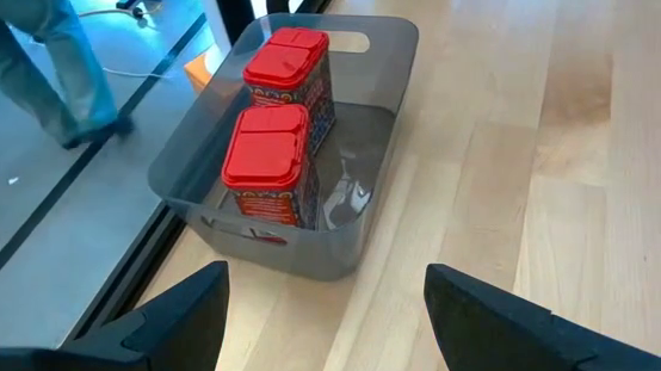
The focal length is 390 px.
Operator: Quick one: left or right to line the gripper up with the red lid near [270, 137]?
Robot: Left.
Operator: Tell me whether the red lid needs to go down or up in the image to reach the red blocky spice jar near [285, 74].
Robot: Up.
